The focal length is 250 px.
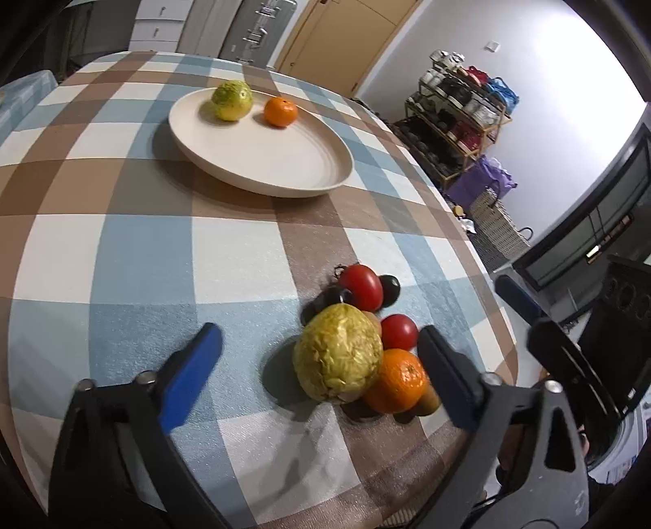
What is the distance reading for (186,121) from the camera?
0.26m

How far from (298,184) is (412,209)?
226mm

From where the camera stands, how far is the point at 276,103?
32.5 cm

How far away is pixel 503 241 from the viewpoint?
118.7 cm

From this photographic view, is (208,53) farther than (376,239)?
Yes

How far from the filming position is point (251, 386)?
147 millimetres

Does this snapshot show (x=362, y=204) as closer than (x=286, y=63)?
Yes

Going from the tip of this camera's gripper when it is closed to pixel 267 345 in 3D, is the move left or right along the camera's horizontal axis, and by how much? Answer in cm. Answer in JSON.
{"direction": "left", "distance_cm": 3.7}

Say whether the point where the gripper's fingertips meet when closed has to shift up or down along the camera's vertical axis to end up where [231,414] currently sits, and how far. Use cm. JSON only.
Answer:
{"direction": "down", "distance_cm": 6.7}

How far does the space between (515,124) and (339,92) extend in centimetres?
233.1

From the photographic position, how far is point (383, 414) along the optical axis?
175 millimetres

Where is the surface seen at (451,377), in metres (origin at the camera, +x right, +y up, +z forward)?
(0.048, -0.044, 0.073)

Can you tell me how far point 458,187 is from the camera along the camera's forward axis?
5.535 ft

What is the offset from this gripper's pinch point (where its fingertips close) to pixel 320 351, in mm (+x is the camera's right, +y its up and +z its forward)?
(1, -19, 3)

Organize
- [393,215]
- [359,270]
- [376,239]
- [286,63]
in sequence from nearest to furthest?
[359,270]
[376,239]
[393,215]
[286,63]

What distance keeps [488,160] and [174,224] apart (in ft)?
6.88

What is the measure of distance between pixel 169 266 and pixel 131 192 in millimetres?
91

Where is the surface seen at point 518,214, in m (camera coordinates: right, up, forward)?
(1.662, 0.340, 1.571)

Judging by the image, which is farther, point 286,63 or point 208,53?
point 286,63

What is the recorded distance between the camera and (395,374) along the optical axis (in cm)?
15.5

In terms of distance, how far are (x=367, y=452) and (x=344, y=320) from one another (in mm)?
118

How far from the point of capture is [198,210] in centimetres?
20.6

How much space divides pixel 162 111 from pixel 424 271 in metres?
0.44

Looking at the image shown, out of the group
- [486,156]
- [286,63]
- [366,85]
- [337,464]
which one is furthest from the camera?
[366,85]

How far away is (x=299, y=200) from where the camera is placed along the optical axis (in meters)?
0.28

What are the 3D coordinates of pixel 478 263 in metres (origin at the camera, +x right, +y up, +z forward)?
(0.339, -0.018, 0.455)

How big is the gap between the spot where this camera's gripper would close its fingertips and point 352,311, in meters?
0.03
